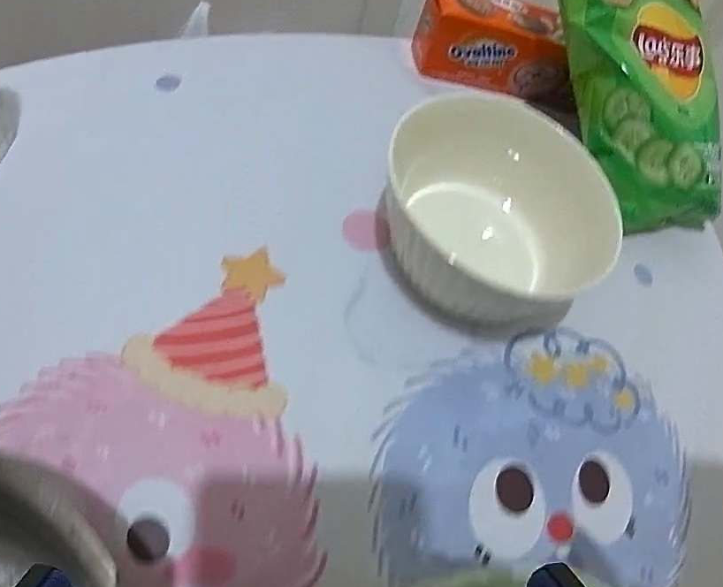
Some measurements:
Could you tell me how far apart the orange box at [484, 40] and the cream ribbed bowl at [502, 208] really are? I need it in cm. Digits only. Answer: 11.5
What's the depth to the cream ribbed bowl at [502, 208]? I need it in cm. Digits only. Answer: 30.3
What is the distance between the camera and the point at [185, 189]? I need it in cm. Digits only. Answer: 27.4
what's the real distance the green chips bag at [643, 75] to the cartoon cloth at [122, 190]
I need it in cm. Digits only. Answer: 29.4
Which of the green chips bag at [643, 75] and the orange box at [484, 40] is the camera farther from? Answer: orange box
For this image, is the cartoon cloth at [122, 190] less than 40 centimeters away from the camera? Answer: yes
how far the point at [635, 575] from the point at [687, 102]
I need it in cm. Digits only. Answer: 27.4
